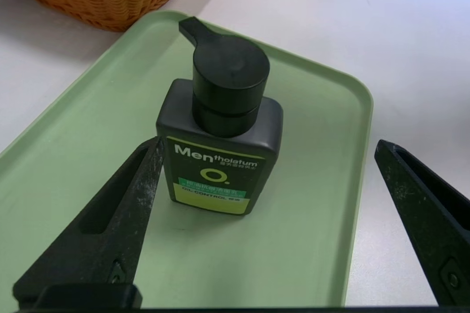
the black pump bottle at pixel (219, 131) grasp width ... 6.1 cm
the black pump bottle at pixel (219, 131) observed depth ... 13.4 cm
